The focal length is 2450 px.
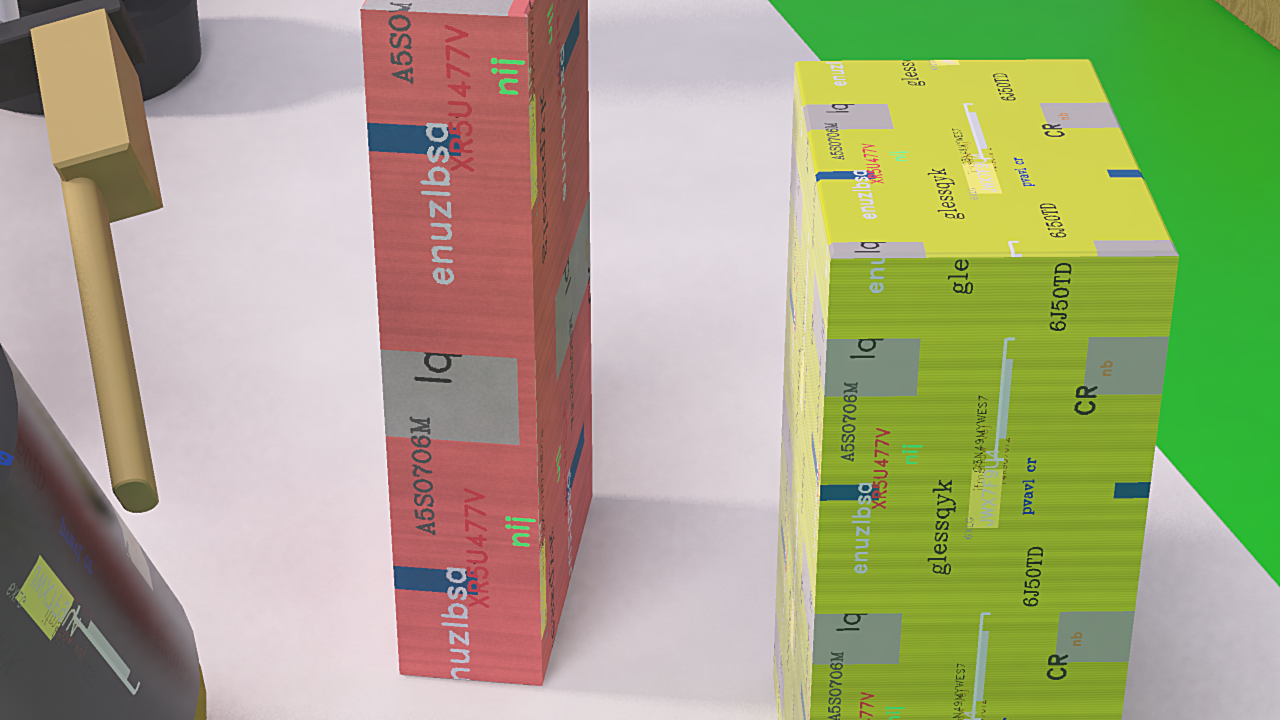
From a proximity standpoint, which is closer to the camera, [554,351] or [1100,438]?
[1100,438]

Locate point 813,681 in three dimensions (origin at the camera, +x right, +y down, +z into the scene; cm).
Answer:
(3.6, 6.8, 51.4)

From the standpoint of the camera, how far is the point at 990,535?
49.7cm

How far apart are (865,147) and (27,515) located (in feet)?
0.602

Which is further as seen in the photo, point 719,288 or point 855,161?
point 719,288

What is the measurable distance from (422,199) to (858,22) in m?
2.244

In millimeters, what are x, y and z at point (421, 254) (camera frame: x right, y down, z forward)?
(-51, -25, 569)

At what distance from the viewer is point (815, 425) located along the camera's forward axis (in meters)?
0.500

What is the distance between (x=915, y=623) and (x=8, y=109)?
54.7 cm

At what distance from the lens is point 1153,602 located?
2.166 feet

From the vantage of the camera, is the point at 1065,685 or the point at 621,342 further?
the point at 621,342

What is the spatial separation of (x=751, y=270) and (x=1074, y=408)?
13.81 inches

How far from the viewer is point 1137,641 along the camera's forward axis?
645mm

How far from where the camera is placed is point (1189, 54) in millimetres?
2680

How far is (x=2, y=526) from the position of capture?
44.4 cm

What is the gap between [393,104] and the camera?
551 mm

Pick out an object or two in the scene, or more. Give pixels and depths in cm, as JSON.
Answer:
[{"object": "box", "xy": [482, 321], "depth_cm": 57.6}]

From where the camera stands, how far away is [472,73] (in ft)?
1.786
